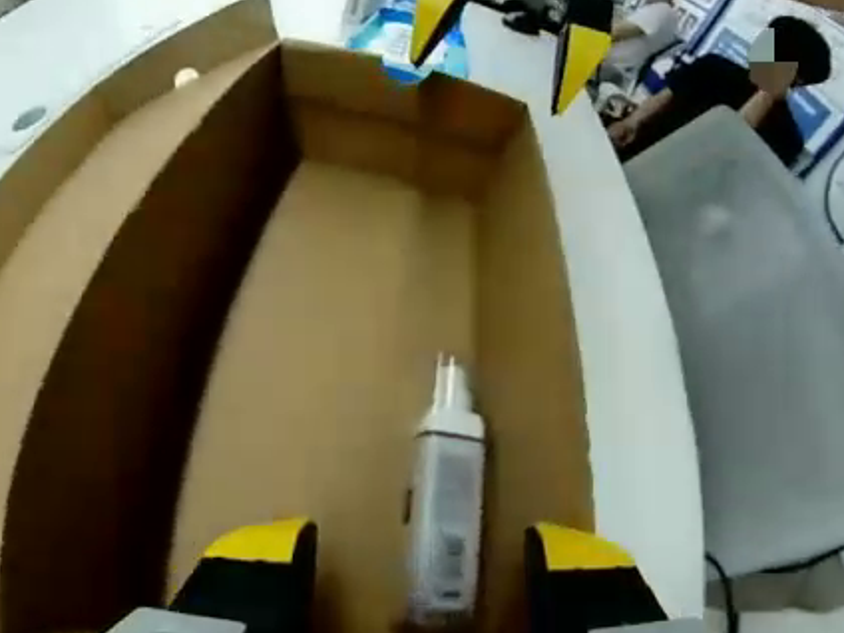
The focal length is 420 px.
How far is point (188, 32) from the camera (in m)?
0.184
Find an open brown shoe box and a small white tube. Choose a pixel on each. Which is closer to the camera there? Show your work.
Open brown shoe box: at (122, 327), depth ~ 11.5 cm
Small white tube: at (446, 492), depth ~ 15.4 cm
Comparison: 11.5 < 15.4
Answer: open brown shoe box
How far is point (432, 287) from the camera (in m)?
0.240
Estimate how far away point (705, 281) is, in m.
0.306
